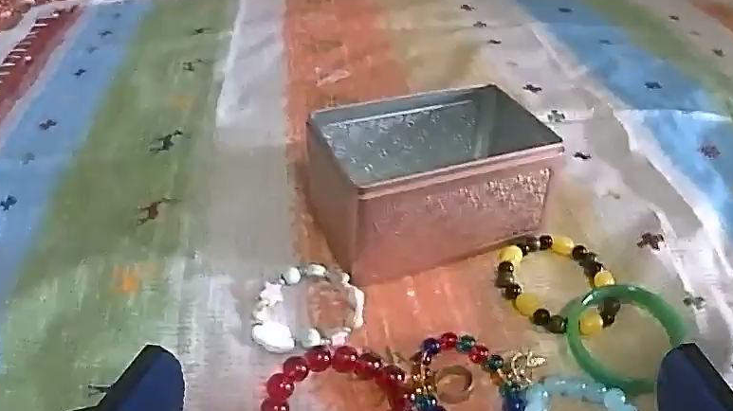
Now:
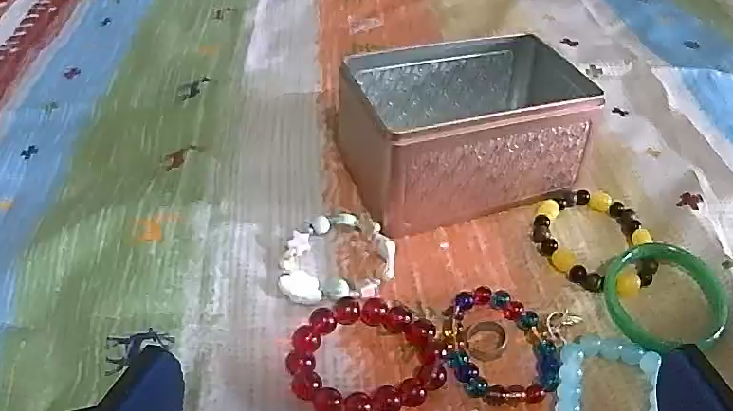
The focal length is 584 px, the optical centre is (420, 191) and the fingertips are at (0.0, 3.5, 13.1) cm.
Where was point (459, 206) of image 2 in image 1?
[425, 255]
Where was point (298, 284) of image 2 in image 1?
[271, 334]
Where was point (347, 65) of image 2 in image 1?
[314, 120]
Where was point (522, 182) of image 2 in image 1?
[485, 229]
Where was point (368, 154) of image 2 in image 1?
[335, 207]
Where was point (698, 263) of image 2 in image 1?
[659, 301]
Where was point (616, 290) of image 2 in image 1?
[579, 331]
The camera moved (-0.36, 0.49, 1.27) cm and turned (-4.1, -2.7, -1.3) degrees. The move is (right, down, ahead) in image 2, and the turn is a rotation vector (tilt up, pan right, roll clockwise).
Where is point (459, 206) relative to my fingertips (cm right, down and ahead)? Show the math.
Same point in image 1: (425, 255)
Lens distortion: small
With the camera's turn undone = (425, 255) rotated by (4.1, 2.7, 1.3) degrees = (451, 213)
Disparity in x = 451 - 459 = -8 px, too small to triangulate
Estimated depth: about 33.8 cm
Right of the camera = (x - centre x) * depth / focal length = (459 - 420) * 33.8 / 584 = 2.3 cm
Down from the camera = (y - centre y) * depth / focal length = (206 - 191) * 33.8 / 584 = 0.9 cm
Offset = (right, down, depth) - fingertips = (2.3, 0.9, 33.8) - (0.0, 3.5, 13.1) = (2.3, -2.6, 20.7) cm
Would closing now pinch that exact spot? no
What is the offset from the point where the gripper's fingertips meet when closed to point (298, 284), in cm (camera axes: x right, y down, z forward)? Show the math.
Same point in image 1: (271, 334)
Lens distortion: small
With the camera's turn undone = (271, 334) rotated by (4.1, 2.7, 1.3) degrees = (299, 286)
Disparity in y = 286 - 284 = 2 px, too small to triangulate
Estimated depth: about 29.4 cm
Right of the camera: about -6.3 cm
Down from the camera: about 4.8 cm
Offset = (right, down, depth) - fingertips = (-6.3, 4.8, 29.4) - (0.0, 3.5, 13.1) = (-6.3, 1.3, 16.3) cm
Would closing now pinch that exact spot? no
